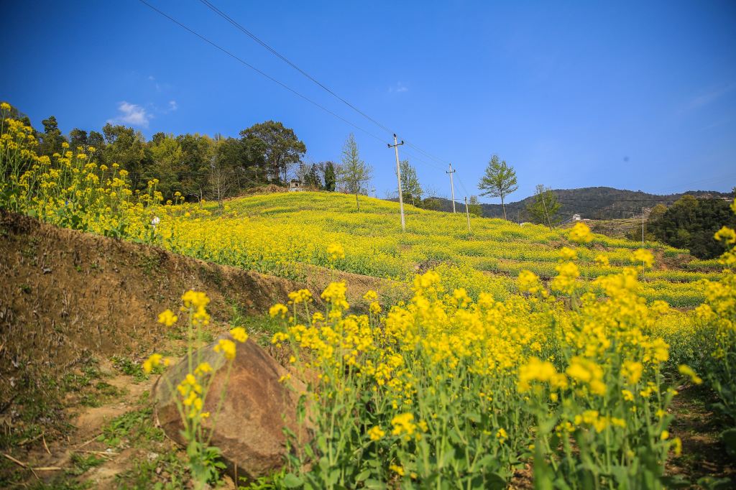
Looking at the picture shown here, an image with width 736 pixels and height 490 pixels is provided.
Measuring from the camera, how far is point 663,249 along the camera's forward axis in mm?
26422

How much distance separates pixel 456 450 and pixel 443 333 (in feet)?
3.79

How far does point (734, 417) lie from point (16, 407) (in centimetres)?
631

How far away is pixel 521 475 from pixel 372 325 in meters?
2.76

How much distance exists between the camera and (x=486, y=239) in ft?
90.3

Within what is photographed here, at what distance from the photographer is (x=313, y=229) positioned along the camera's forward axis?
69.3 ft

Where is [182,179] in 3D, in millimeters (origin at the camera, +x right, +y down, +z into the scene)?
(-28564, -10150, 57000)

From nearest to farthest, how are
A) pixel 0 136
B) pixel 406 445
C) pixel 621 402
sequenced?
pixel 621 402 → pixel 406 445 → pixel 0 136

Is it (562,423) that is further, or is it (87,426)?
(87,426)

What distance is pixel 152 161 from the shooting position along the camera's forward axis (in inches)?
2222

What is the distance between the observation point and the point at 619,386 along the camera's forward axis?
7.23 ft

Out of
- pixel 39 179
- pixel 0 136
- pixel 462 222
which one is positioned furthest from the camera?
pixel 462 222

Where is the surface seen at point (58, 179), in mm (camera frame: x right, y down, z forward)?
(-6300, -1324, 7520)

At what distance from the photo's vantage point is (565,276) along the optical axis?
3.16m

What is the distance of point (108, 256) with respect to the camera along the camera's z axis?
18.7 feet

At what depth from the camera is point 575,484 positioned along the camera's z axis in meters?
2.34

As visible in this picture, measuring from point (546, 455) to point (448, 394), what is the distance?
34.1 inches

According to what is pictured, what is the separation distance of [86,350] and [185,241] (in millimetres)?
4219

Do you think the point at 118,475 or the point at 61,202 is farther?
the point at 61,202

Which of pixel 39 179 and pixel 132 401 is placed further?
pixel 39 179

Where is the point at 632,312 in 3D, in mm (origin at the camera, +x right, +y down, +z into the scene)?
(1972, 500, 2750)

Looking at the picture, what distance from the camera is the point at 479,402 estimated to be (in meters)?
3.32

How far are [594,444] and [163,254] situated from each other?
670 centimetres
